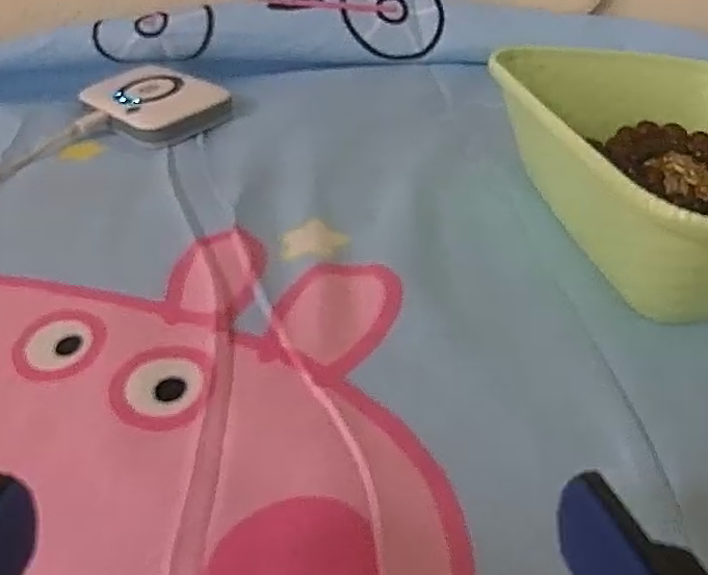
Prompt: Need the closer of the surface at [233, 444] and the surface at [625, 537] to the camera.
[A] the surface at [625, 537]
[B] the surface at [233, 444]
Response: [A]

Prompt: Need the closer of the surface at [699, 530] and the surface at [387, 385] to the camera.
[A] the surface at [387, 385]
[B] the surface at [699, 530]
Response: [B]

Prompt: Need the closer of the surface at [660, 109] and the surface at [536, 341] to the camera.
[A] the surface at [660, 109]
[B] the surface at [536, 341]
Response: [B]

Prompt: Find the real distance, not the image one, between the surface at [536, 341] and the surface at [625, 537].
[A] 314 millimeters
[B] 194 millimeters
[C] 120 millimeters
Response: [C]

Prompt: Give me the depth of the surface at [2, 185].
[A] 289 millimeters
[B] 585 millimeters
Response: [A]

